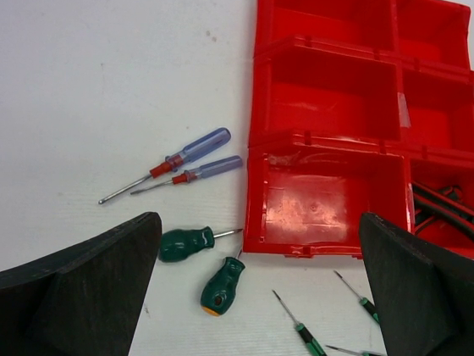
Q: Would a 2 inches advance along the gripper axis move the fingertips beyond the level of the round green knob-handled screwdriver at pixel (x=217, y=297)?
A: yep
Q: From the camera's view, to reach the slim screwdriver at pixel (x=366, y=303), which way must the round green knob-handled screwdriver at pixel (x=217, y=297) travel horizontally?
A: right
